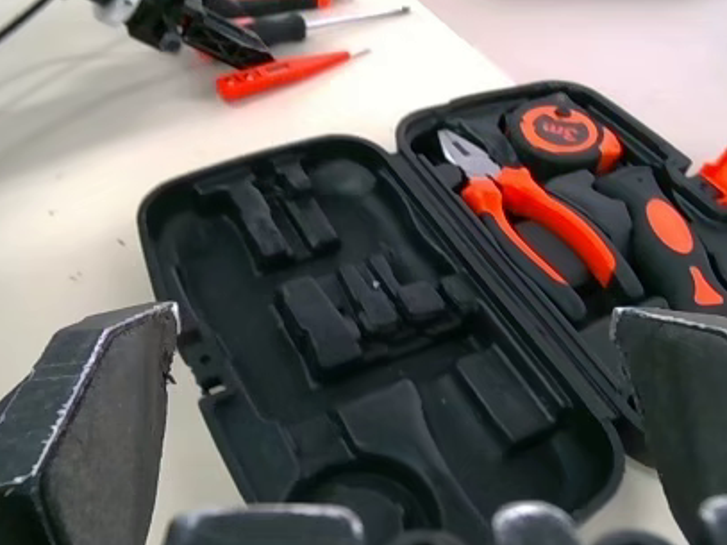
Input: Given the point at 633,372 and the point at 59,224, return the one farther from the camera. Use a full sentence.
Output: Between the point at 59,224 and the point at 633,372, the one that lies farther from the camera is the point at 59,224.
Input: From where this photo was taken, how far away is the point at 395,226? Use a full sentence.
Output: The depth of the point at 395,226 is 37.0cm.
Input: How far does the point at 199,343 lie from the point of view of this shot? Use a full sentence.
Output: Looking through the camera, the point at 199,343 is about 30.2cm away.
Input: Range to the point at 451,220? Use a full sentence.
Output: The scene depth at the point at 451,220 is 35.9cm.
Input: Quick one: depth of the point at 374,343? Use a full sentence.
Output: The point at 374,343 sits 31.7cm from the camera.
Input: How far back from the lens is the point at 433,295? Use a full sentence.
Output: The camera sees the point at 433,295 at a depth of 32.7cm.
